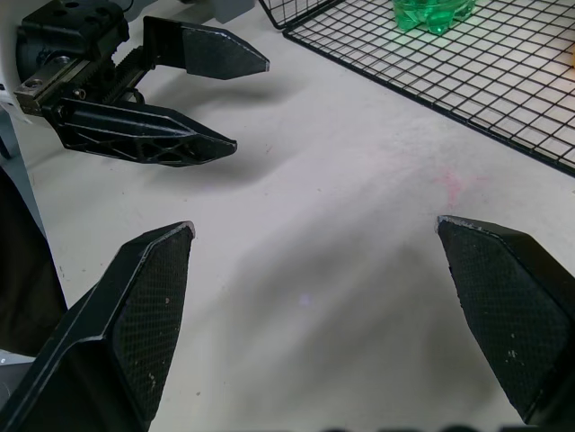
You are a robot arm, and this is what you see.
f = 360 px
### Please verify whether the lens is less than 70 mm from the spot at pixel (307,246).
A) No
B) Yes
A

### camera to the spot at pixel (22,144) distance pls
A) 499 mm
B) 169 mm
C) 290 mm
C

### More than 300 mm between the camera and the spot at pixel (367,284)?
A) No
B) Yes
A

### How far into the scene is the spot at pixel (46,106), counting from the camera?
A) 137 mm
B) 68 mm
A

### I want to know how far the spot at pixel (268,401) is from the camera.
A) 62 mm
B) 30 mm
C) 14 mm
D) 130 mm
D

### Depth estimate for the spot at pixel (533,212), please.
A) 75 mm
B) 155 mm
B

